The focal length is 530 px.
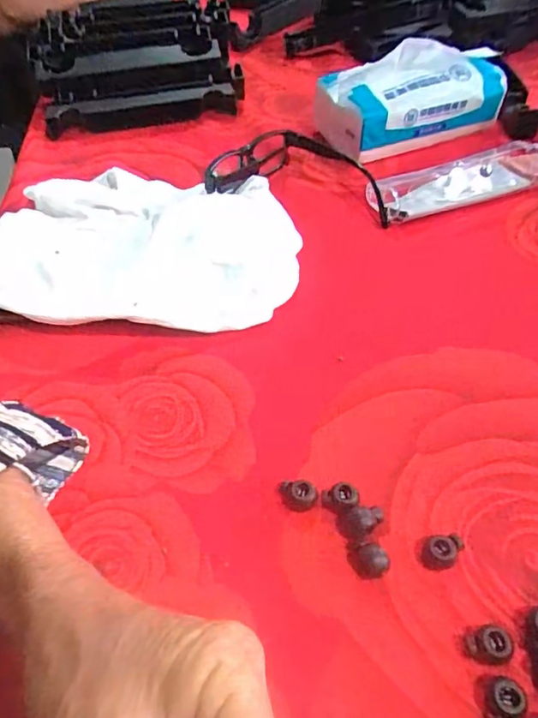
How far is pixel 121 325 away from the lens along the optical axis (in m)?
0.363

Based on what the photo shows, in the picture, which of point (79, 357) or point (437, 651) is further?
point (79, 357)

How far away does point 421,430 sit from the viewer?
0.989ft

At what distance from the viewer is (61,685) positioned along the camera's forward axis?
0.537ft

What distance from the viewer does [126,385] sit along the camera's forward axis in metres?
0.334

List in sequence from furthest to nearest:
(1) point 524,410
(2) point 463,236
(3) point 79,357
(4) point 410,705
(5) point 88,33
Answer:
(5) point 88,33
(2) point 463,236
(3) point 79,357
(1) point 524,410
(4) point 410,705

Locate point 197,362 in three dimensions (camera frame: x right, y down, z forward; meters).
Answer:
(-0.047, 0.003, 0.344)

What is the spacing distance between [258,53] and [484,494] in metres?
0.602

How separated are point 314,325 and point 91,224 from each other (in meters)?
0.193

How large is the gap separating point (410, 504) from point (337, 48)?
579 millimetres

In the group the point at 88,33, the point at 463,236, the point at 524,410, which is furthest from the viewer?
the point at 88,33

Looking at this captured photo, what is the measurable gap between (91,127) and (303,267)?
316mm

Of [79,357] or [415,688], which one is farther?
[79,357]

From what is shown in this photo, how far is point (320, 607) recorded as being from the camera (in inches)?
9.58

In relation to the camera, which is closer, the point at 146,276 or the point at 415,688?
the point at 415,688

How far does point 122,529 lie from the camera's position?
0.270 m

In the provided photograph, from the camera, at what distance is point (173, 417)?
0.315 metres

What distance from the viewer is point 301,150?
18.90 inches

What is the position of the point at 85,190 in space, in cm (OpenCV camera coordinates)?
(-14.7, -13.5, 42.2)

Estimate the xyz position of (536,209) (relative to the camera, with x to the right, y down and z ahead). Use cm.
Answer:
(21.5, -12.0, 42.3)

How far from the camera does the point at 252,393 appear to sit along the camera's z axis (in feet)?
1.061

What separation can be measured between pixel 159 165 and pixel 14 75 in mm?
484

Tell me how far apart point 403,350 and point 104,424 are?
0.632 feet
